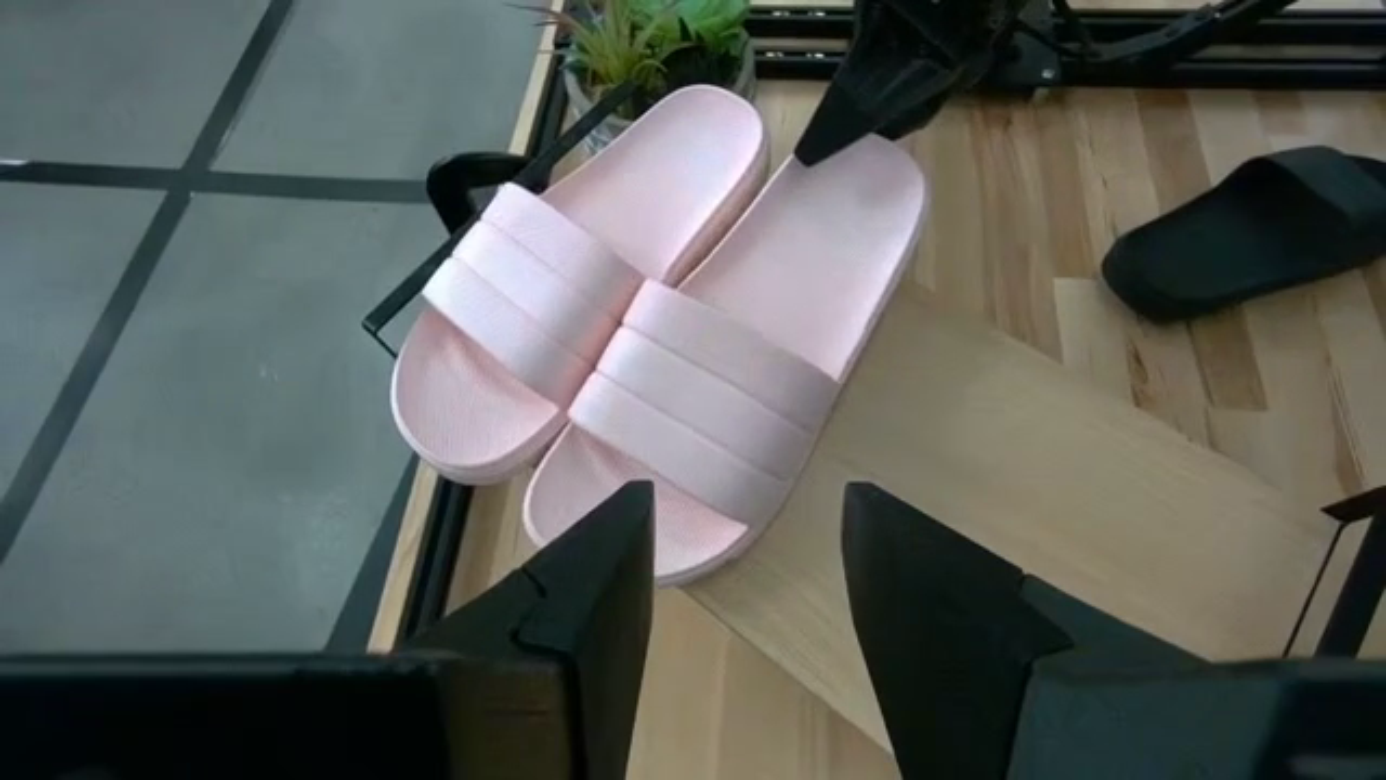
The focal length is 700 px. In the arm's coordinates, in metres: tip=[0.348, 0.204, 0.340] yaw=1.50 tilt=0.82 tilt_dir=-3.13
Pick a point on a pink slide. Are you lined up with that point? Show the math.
Pink slide: pixel (700, 410)
Spot straight below the gripper: (770, 665)
Offset right in the image ≈ -0.022 m
Offset up in the image ≈ 0.089 m
Image right, in the arm's axes = (cos(yaw), sin(yaw)) = (cos(1.50), sin(1.50)) = (0.071, 0.997)
Image up, in the arm's axes = (-sin(yaw), cos(yaw)) = (-0.997, 0.071)
Move = offset right × image right + offset up × image up = -0.022 × (0.071, 0.997) + 0.089 × (-0.997, 0.071) = (-0.090, -0.016) m
Target = tip + move = (0.348, 0.204) + (-0.090, -0.016) = (0.258, 0.188) m
Length of the move = √((-0.090)² + (-0.016)²) = 0.091 m
Lined up (within 0.02 m)? 0.091 ≥ 0.02, so no
